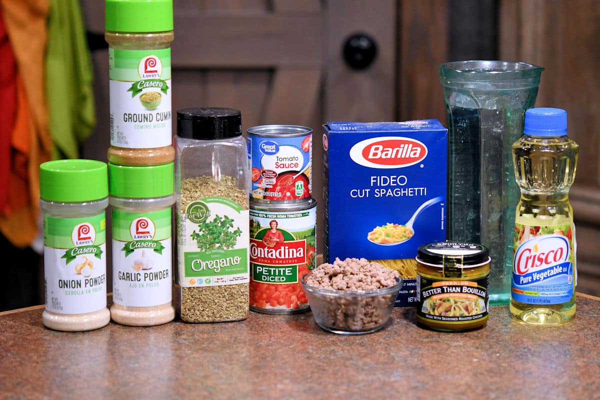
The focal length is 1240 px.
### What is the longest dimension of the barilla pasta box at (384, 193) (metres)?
0.188 m

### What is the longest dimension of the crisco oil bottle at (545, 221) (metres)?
0.213 m

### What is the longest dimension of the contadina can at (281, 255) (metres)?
0.110 m

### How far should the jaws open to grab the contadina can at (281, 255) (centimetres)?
6.7 cm

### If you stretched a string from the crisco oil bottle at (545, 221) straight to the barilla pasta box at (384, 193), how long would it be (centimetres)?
16.8 cm

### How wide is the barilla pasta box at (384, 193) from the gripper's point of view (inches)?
4.9 in

